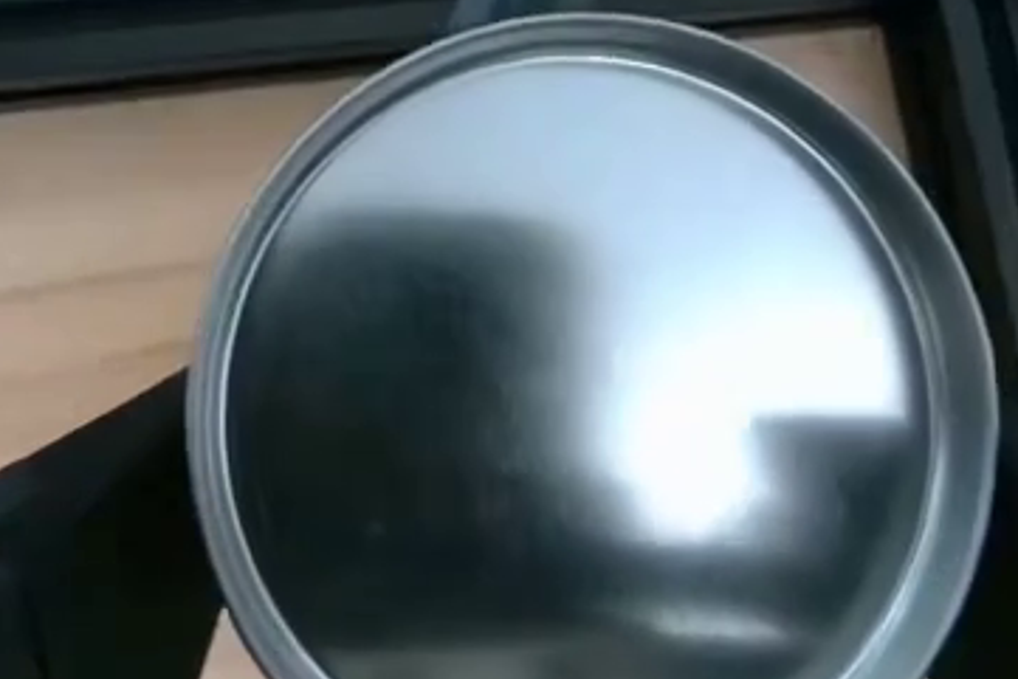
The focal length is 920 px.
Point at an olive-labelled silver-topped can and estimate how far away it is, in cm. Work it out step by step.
Position in the image: (593, 387)
Edge pixels: (193, 367), (991, 367)
Size in the image = 991 - 193 = 798 px
Physical size ≈ 6.8 cm
Distance = focal length × physical size / size in the image = 920 × 6.8 / 798 = 7.8 cm
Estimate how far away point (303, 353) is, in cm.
7.7
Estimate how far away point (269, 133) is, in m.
0.184
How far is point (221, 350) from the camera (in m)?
0.076
